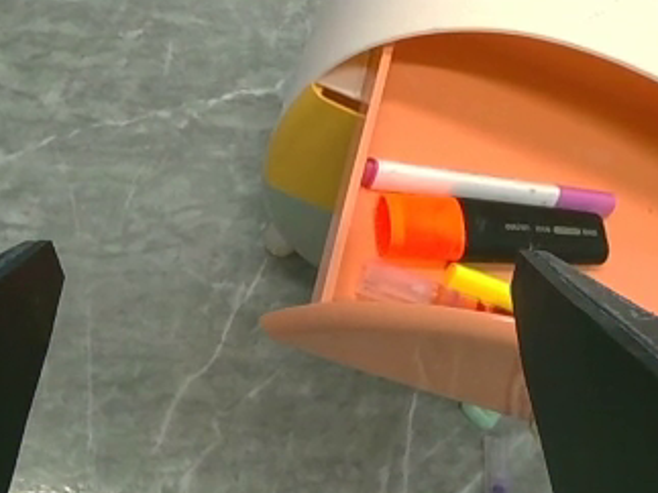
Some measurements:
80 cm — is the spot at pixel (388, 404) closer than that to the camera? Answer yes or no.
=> yes
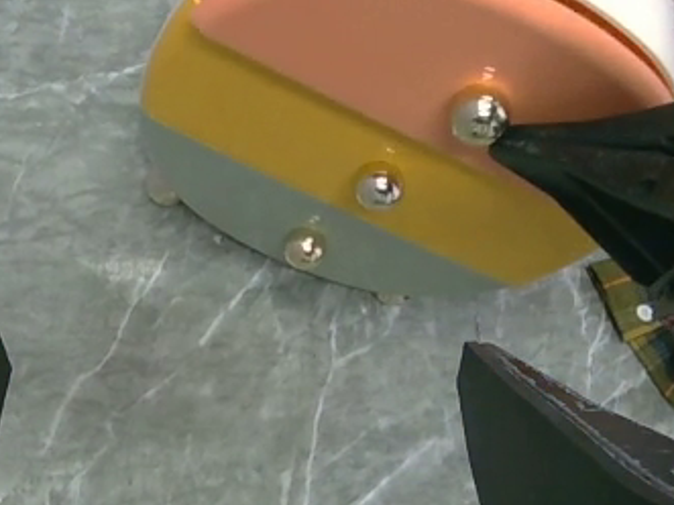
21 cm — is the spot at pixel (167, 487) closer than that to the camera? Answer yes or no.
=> no
